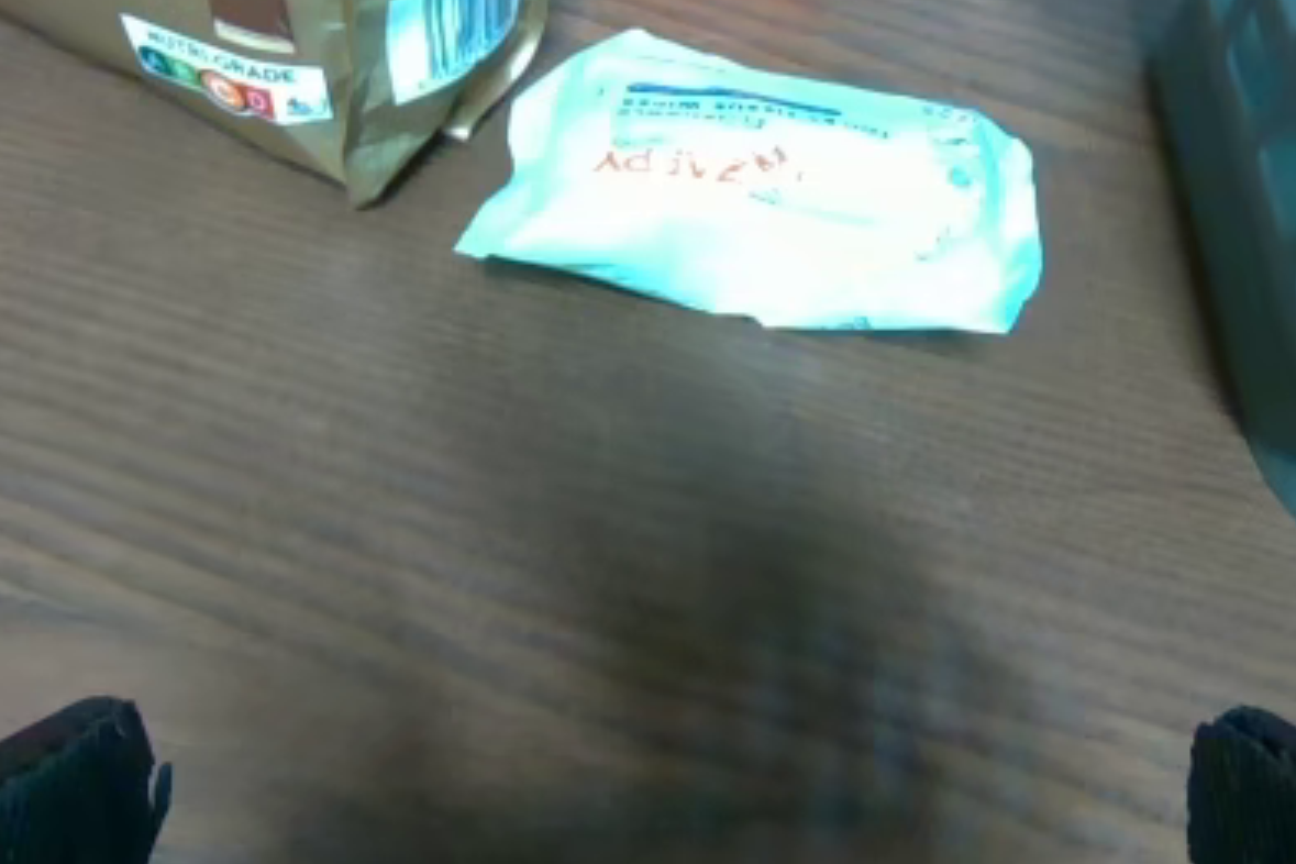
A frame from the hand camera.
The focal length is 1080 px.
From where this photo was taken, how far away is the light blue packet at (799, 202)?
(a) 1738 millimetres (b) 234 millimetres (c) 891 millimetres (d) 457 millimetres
(b)
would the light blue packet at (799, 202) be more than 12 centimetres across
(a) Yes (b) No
(b)
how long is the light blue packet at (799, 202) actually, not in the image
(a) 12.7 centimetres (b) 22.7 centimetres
(a)
